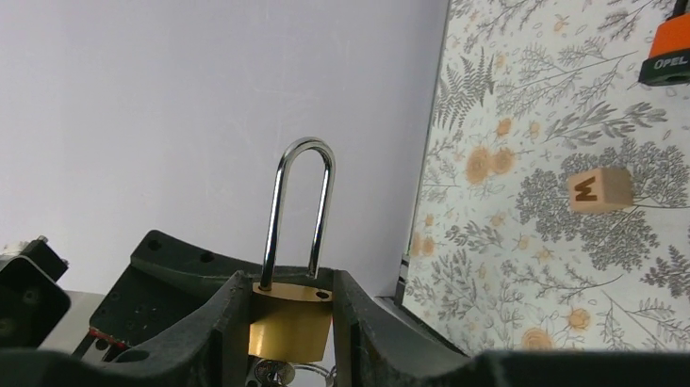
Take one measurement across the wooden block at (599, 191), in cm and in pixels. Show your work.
Actual size ~ 3.5 cm
Opposite edges: (597, 168), (602, 212)
Size in pixels = sqrt((602 - 597)**2 + (212 - 168)**2) = 44 px
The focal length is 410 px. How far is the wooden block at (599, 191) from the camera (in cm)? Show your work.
Distance = focal length * actual size / size in pixels = 410 * 3.5 / 44 = 32.6 cm
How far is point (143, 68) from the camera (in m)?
0.59
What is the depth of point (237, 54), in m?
0.61
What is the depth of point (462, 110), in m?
0.53
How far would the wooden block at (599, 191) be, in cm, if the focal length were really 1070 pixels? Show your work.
Distance = focal length * actual size / size in pixels = 1070 * 3.5 / 44 = 85.1 cm
